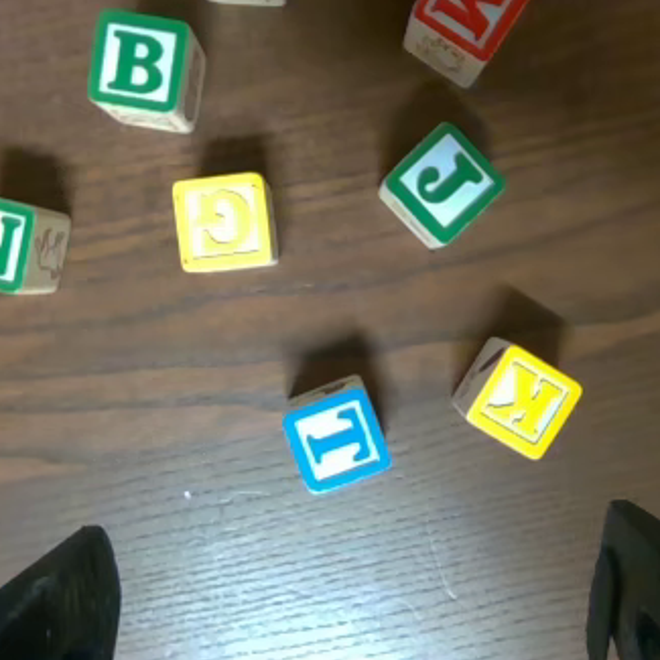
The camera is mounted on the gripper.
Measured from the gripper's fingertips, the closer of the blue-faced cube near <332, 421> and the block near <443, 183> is the blue-faced cube.
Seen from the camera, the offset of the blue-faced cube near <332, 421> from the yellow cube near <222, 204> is 36 millimeters right, 72 millimeters down and 5 millimeters forward.
